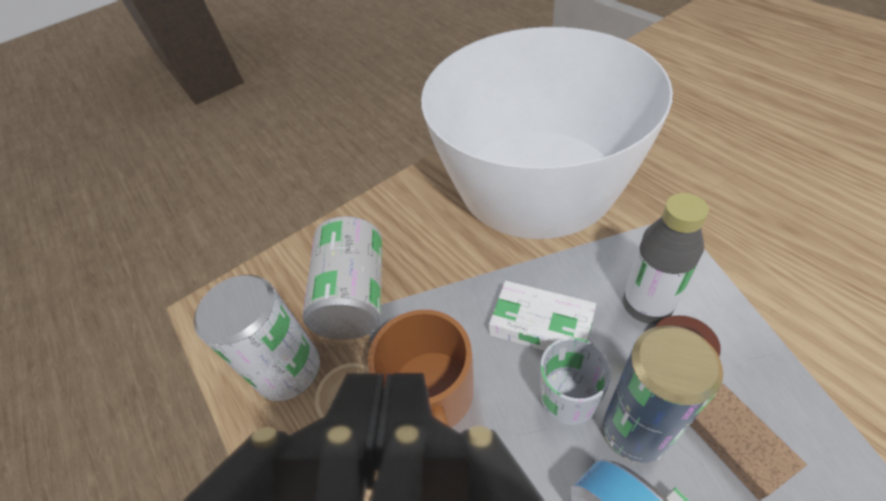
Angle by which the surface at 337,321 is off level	90°
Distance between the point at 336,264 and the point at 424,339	0.110 m
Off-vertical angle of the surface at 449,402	1°
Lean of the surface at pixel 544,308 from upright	90°
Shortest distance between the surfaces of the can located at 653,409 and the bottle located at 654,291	0.080 m
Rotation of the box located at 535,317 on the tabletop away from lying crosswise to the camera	22°
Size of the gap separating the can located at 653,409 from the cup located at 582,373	0.005 m
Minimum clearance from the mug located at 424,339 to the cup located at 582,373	0.055 m
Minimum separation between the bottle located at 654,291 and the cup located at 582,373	0.080 m
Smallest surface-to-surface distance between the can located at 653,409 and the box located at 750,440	0.015 m
